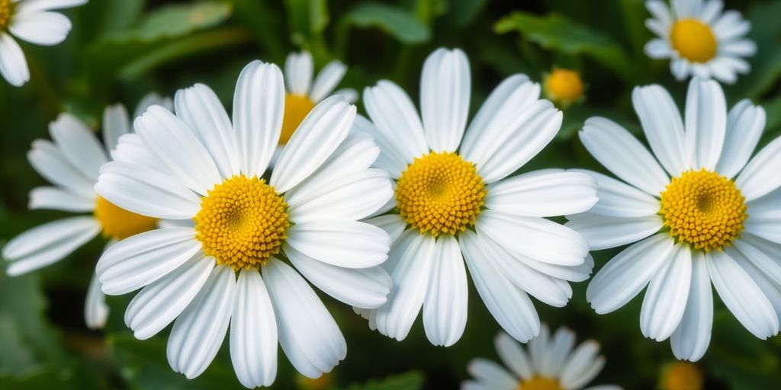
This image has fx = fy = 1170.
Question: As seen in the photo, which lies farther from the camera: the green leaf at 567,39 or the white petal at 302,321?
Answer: The green leaf

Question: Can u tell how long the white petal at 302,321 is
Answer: Approx. 19 millimetres

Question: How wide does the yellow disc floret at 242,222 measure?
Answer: Approx. 15 millimetres

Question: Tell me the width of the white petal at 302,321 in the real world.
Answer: Approx. 8 millimetres

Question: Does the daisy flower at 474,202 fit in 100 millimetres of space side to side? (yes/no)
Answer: Yes

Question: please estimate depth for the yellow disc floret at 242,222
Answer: Approx. 186 millimetres

